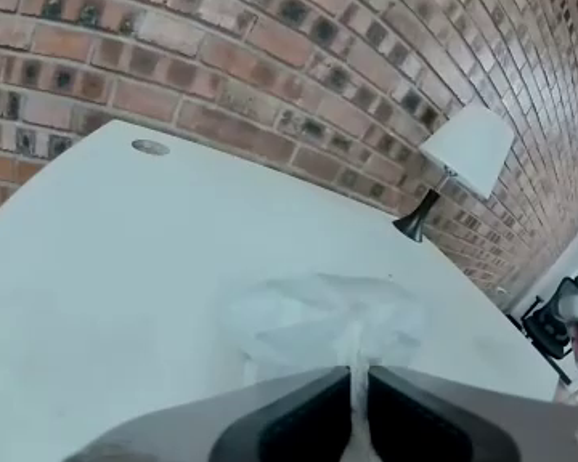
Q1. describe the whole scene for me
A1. A wrist camera looks across a white tabletop toward a brick wall, with dark gripper fingers at the bottom of the frame. A pale, crumpled, see-through item sits just ahead of the fingers, and a lamp with a white shade stands near the table's far edge. Part of a black chair shows at the right.

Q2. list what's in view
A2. A white table, a lamp, a crumpled whitish translucent item, black gripper fingers, a brick wall and part of a black chair.

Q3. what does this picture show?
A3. It shows a gripper's view of a white table with a pale crumpled item and a lamp on it, in front of a brick wall.

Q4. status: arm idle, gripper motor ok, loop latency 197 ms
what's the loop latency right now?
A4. Loop latency is 197 ms.

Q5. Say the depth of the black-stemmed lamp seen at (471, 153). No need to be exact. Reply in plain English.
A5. Approximately 0.41 m.

